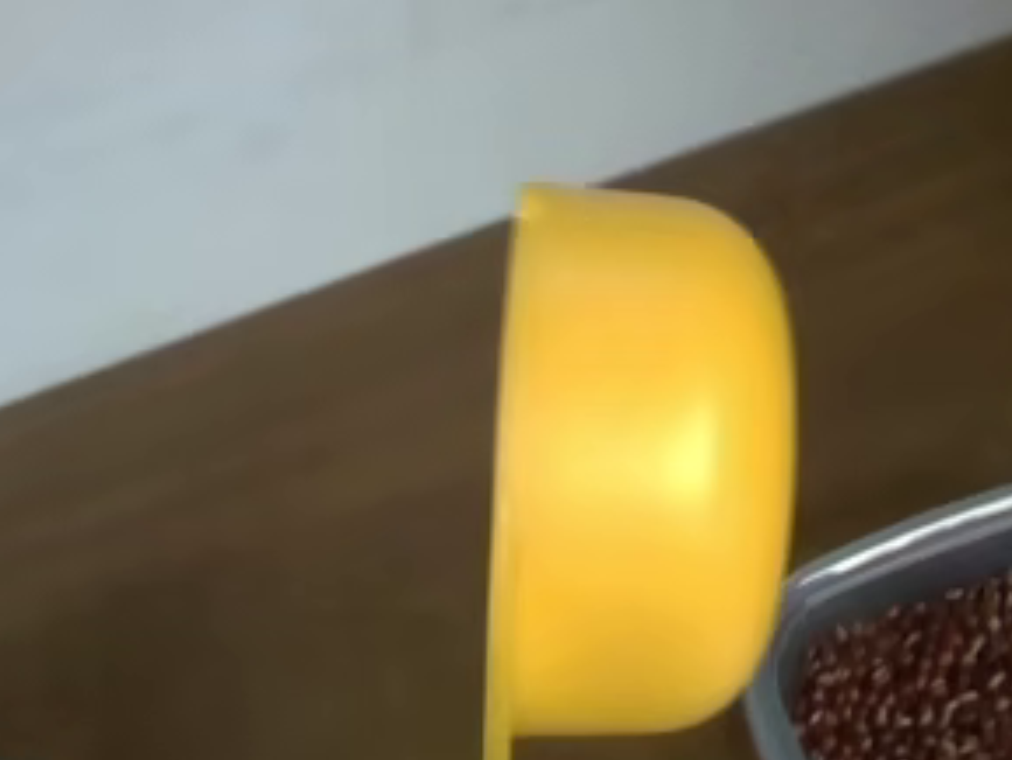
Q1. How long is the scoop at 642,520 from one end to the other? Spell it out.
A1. five centimetres

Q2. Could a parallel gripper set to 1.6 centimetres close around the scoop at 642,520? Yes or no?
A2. no

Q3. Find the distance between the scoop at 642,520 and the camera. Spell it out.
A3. ten centimetres

